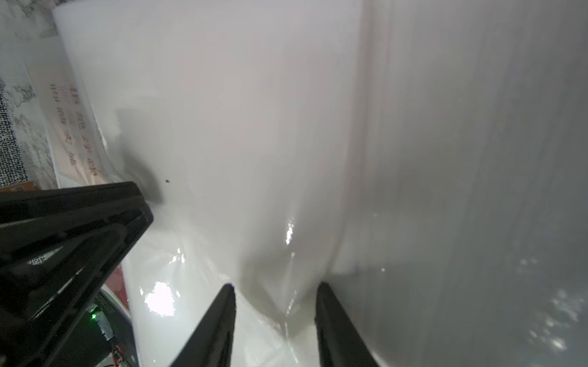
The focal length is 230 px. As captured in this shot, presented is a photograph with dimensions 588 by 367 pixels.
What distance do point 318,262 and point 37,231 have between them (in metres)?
0.11

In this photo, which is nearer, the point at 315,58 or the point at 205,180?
the point at 315,58

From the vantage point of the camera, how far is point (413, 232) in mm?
79

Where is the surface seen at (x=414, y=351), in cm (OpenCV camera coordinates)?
(4.3, 5.6, 9.2)

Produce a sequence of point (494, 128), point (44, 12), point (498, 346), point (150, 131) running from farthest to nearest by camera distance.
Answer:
point (44, 12) > point (150, 131) > point (498, 346) > point (494, 128)

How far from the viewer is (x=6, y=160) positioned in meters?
0.40

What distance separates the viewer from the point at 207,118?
0.290 ft

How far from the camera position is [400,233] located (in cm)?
8.1

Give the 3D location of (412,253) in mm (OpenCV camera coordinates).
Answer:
(38, 21, 81)

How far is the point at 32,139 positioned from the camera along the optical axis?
0.29 meters

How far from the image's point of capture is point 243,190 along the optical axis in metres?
0.10

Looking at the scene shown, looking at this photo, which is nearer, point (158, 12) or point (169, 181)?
point (158, 12)

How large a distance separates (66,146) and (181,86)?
18.7 cm

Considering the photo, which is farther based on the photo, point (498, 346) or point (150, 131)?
point (150, 131)

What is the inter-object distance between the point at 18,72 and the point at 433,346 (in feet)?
1.47

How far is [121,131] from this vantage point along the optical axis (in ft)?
0.37

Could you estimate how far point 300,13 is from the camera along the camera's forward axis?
6.4 centimetres

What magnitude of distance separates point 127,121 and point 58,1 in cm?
16.2

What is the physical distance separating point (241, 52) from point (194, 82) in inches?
0.95

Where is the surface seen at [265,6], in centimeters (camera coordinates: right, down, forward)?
(-0.9, -5.0, 6.7)

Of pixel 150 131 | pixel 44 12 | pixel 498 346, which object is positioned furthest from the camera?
pixel 44 12

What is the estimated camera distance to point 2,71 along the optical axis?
0.29 m

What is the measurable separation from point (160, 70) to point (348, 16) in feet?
0.25
